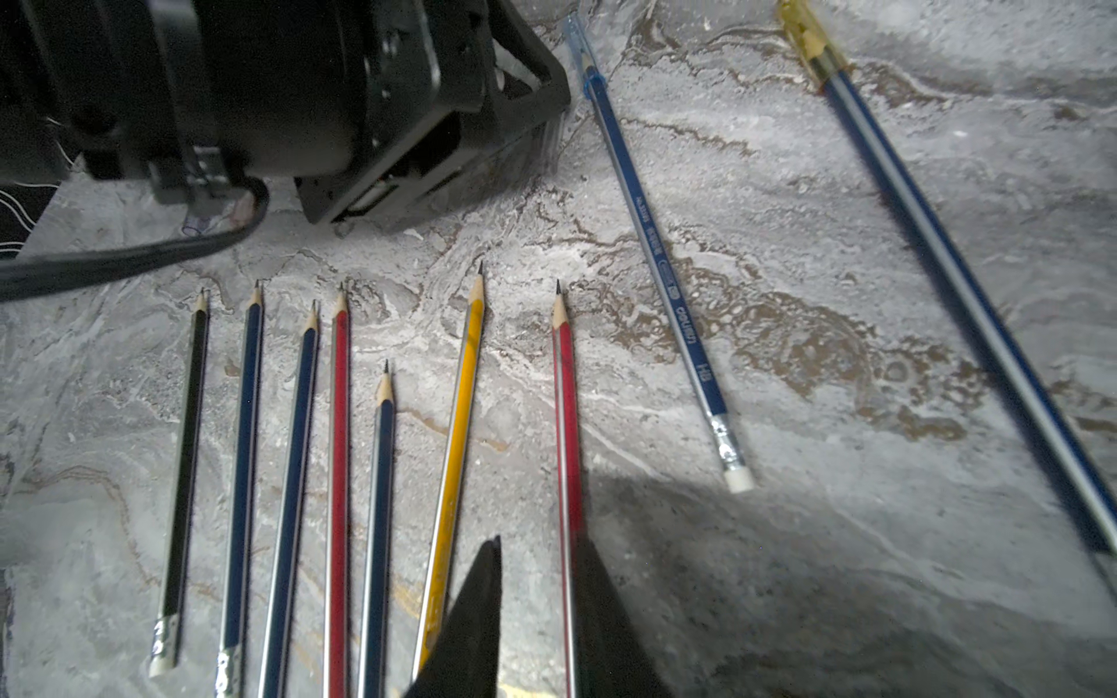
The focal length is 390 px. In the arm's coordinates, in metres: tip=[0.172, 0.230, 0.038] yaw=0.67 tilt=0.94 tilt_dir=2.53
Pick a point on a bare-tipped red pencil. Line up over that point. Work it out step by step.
Bare-tipped red pencil: at (572, 524)
Going straight down, the gripper lands at: (576, 557)
Offset right in the picture ≈ -0.001 m
Offset up in the picture ≈ 0.008 m
Picture right, in the arm's axes = (cos(yaw), sin(yaw)) = (cos(0.67), sin(0.67)) = (0.784, 0.621)
Picture up, in the arm's axes = (-sin(yaw), cos(yaw)) = (-0.621, 0.784)
Move = offset right · picture right + offset up · picture up = -0.001 · (0.784, 0.621) + 0.008 · (-0.621, 0.784) = (-0.006, 0.006) m
Target = tip + move = (0.172, 0.230) + (-0.006, 0.006) = (0.166, 0.236) m
Length of the move = √((-0.006)² + 0.006²) = 0.008 m
Lined up before moving (within 0.02 m)? 0.008 < 0.02, so yes
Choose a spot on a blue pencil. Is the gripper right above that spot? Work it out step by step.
Blue pencil: at (273, 667)
Going straight down, the gripper lands at: (576, 557)
Offset right in the picture ≈ -0.117 m
Offset up in the picture ≈ -0.036 m
Picture right, in the arm's axes = (cos(yaw), sin(yaw)) = (cos(0.67), sin(0.67)) = (0.784, 0.621)
Picture up, in the arm's axes = (-sin(yaw), cos(yaw)) = (-0.621, 0.784)
Move = offset right · picture right + offset up · picture up = -0.117 · (0.784, 0.621) + (-0.036) · (-0.621, 0.784) = (-0.069, -0.101) m
Target = tip + move = (0.172, 0.230) + (-0.069, -0.101) = (0.103, 0.129) m
Length of the move = √((-0.069)² + (-0.101)²) = 0.122 m
Lined up (within 0.02 m)? 0.122 ≥ 0.02, so no
